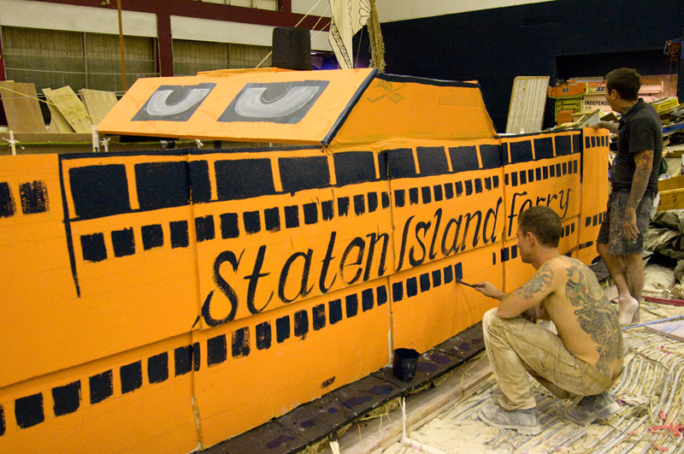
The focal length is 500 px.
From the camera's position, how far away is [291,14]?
1602 cm

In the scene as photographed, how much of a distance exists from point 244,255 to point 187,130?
1714mm

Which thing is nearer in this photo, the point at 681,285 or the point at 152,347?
the point at 152,347

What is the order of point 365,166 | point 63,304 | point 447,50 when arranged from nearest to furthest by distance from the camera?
point 63,304 < point 365,166 < point 447,50

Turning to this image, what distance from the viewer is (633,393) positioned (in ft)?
10.4

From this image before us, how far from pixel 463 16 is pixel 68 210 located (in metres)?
16.0

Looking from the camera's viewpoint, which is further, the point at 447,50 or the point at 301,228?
the point at 447,50

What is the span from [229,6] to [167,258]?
1429 cm

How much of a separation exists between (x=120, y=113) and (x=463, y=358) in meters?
3.67

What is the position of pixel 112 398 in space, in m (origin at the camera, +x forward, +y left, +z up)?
(1.96, 0.90, -0.67)

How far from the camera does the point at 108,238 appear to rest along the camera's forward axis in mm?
1894

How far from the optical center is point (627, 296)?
4285 mm

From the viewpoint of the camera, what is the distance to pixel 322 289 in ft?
8.63

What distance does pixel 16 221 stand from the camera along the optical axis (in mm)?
1684

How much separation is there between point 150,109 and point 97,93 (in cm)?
924

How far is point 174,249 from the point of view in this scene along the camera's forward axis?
2.08 m

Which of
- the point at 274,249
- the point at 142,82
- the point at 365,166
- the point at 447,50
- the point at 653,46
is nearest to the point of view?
the point at 274,249

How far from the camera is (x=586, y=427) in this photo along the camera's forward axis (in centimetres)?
285

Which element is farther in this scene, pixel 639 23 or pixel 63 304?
pixel 639 23

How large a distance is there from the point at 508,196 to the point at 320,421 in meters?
2.36

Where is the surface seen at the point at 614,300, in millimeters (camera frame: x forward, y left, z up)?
(4863, -2638, -712)

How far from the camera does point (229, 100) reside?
368 centimetres

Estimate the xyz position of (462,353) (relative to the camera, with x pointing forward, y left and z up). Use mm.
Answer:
(3332, -803, -840)
